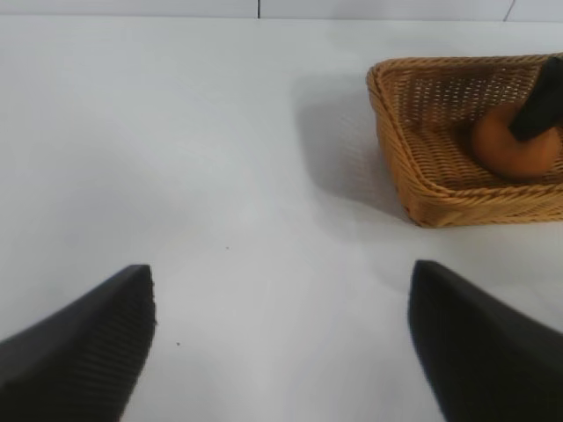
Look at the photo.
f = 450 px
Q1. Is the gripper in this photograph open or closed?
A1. The gripper is open.

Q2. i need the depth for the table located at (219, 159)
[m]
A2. 0.492 m

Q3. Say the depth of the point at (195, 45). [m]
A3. 0.617 m

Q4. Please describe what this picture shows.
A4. The picture shows a pale tabletop with a brown woven basket holding a rounded orange object at the upper right, a dark object reaching into the basket from the right edge, and two blurred dark gripper fingers in the lower corners.

